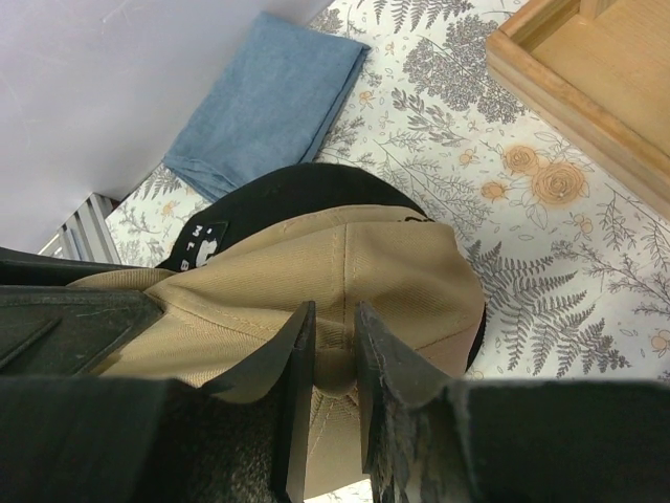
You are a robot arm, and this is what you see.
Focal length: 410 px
Operator: Which is farther out, point <135, 245> or point <552, 310>?
Robot: point <135, 245>
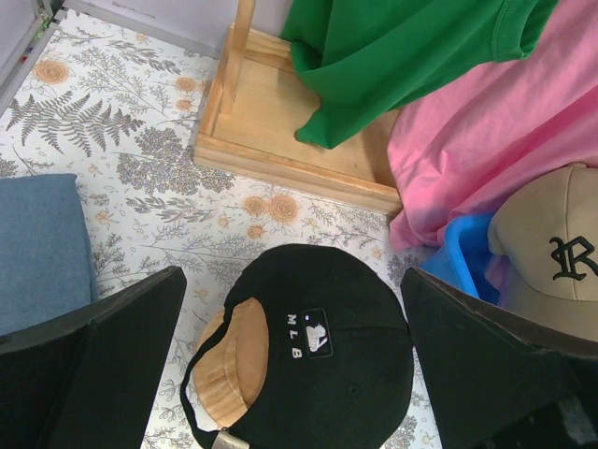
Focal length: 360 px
Operator: Which is farther out, point <362, 235> or point <564, 75>?
Robot: point <362, 235>
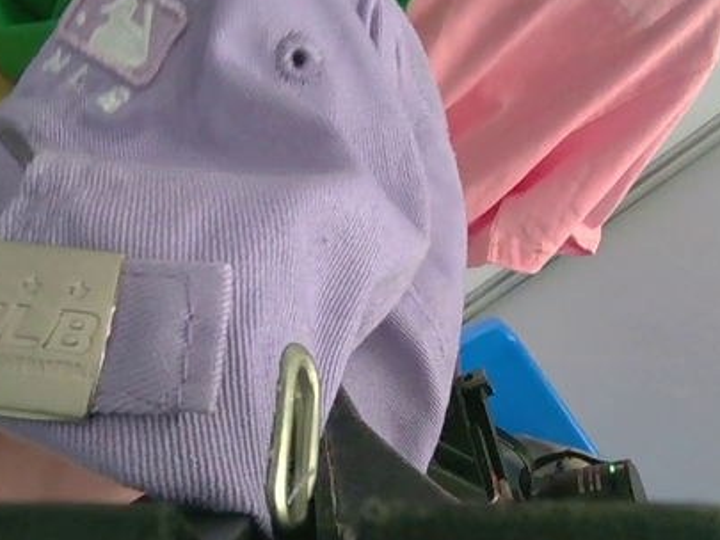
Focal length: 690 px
Operator: Which is farther out, point <479, 194> or point <223, 384>?
Robot: point <479, 194>
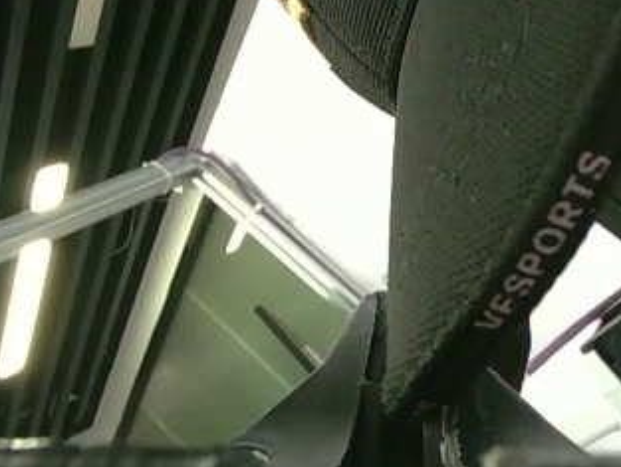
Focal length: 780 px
Operator: Which is farther out, point <173, 82> or point <586, 394>?
Robot: point <173, 82>
